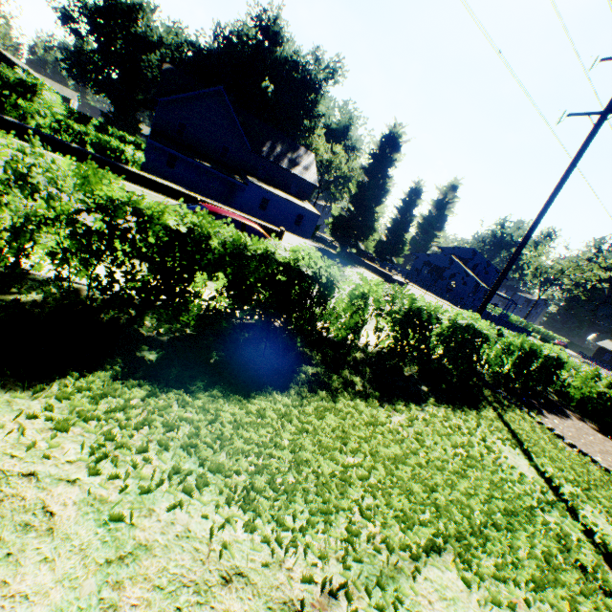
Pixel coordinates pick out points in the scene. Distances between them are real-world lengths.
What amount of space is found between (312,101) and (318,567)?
5891cm

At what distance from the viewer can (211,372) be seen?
13.6ft

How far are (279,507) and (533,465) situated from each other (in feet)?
18.5

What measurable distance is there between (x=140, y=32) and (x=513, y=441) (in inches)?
3202

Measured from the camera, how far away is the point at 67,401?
9.35 ft

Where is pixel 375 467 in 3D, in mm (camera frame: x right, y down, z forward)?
(859, 1997, 3793)

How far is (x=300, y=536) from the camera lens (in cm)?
254

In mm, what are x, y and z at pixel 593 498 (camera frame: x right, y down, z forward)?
(5257, 3525, 5598)

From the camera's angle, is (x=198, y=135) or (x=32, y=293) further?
(x=198, y=135)

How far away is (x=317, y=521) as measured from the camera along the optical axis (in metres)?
2.76

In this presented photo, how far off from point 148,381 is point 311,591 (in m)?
2.55

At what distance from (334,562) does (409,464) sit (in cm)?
196

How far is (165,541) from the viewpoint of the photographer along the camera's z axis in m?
2.16

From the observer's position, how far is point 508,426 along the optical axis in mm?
7094

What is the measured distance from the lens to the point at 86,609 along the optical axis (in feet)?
5.57

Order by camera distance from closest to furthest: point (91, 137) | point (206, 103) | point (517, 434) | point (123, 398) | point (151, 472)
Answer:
point (151, 472) → point (123, 398) → point (517, 434) → point (91, 137) → point (206, 103)

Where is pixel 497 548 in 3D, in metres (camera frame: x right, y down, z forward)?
(2.16, 2.73, 3.45)

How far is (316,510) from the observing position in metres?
2.84

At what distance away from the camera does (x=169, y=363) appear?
154 inches

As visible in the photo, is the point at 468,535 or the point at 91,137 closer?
the point at 468,535

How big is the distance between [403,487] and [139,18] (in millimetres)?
84836

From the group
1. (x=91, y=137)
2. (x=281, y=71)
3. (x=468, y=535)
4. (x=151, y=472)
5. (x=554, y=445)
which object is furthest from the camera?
(x=281, y=71)
